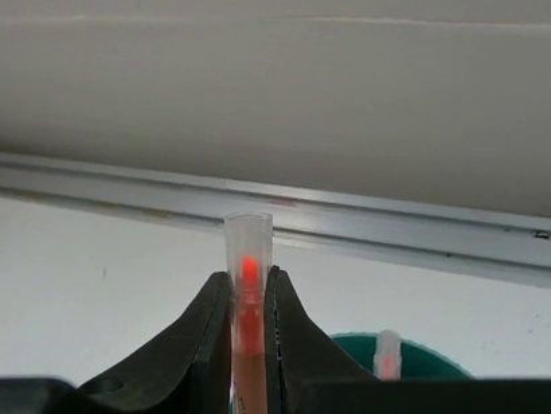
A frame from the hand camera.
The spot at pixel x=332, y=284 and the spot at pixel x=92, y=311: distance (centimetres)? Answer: About 18.6 cm.
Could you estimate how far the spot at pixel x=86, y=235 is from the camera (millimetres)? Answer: About 447 mm.
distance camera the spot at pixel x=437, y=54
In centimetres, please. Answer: About 31.5 cm.
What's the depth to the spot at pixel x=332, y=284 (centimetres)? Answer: About 37.8 cm.
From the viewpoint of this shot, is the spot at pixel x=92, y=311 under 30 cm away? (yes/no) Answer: No.
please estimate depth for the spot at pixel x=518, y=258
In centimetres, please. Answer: About 38.1 cm.
